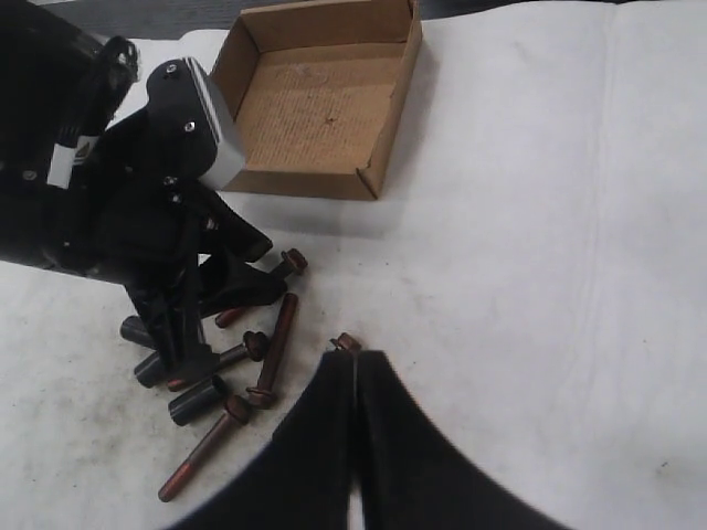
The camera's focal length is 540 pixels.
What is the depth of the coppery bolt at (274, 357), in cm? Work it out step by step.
Actual size ≈ 7.2 cm
Endpoints: (255, 407), (297, 302)
Size in the image = √((297 − 255)² + (407 − 302)²) = 113 px
Depth = focal length × actual size / size in the image = 540 × 7.2 / 113 = 34.4 cm
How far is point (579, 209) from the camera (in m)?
0.329
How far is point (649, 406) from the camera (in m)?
0.272
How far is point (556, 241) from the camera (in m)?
0.325
